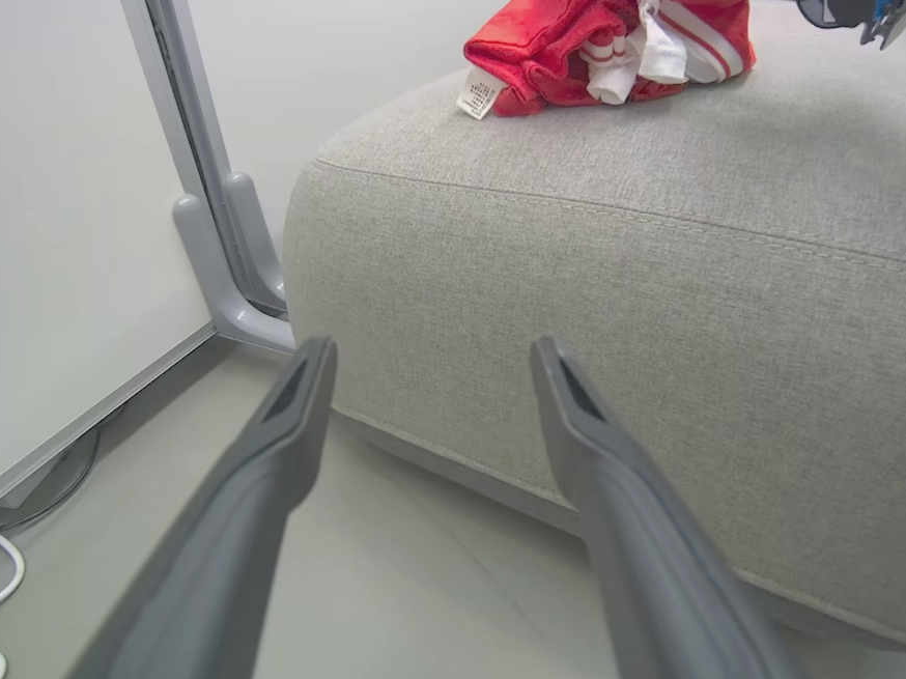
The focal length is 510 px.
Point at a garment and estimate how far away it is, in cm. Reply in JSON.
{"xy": [607, 34], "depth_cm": 29.6}
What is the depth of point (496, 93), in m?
0.342
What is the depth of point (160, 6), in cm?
49.8
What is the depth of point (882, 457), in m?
0.233
